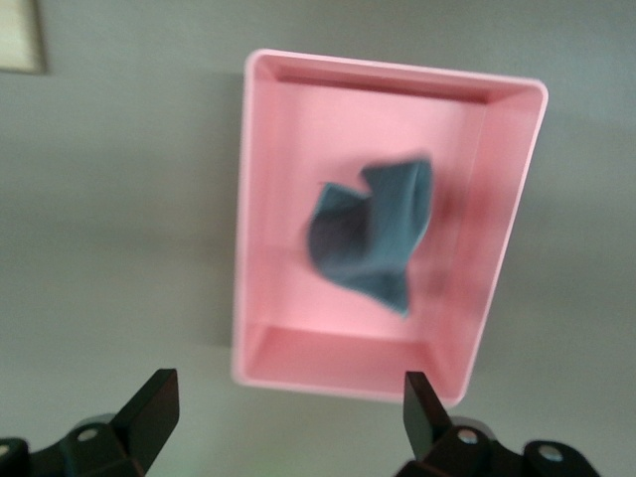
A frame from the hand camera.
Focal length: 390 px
The forward offset of the pink bin @ column 323, row 116 from the gripper's fingertips along the approach axis is 26.9 cm.
The dark grey cloth @ column 365, row 236 appears at a camera distance of 38.1 cm.
To face the dark grey cloth @ column 365, row 236 head-on, the hand should translate 5.7 cm right and 3.8 cm up.
For the arm to point straight at the pink bin @ column 323, row 116, its up/down shift in the gripper's own frame is 16.2 cm up.
